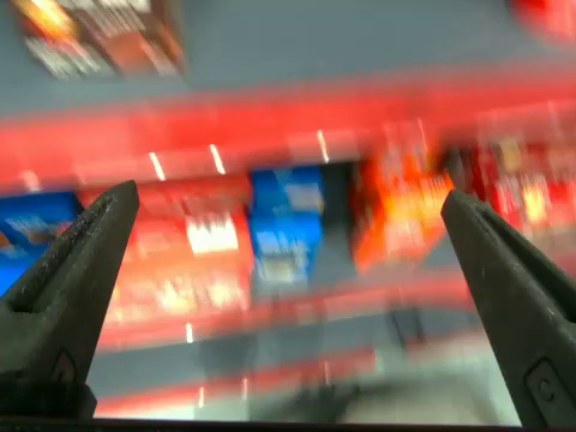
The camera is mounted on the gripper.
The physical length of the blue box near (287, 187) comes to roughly 9.5cm.
